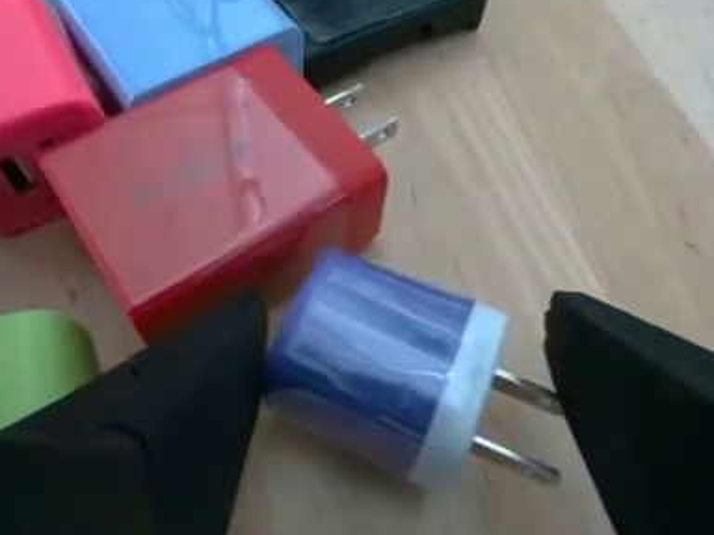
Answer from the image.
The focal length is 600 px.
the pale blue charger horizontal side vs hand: Left.
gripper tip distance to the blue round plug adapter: 0.8in.
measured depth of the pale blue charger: 5.5in.
